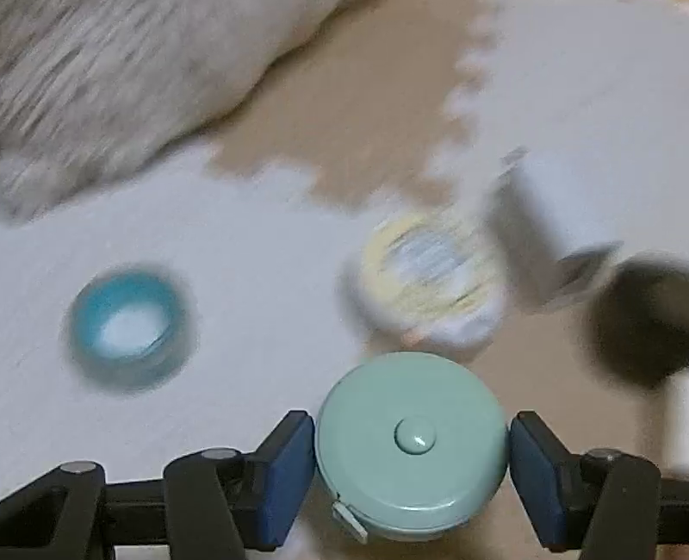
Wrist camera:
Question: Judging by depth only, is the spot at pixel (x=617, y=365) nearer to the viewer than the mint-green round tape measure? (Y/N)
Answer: N.

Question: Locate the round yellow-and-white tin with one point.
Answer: (x=428, y=281)

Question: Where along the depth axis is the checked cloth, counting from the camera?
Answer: No checked cloth in this image.

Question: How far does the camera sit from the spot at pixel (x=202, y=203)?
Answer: 0.253 metres.

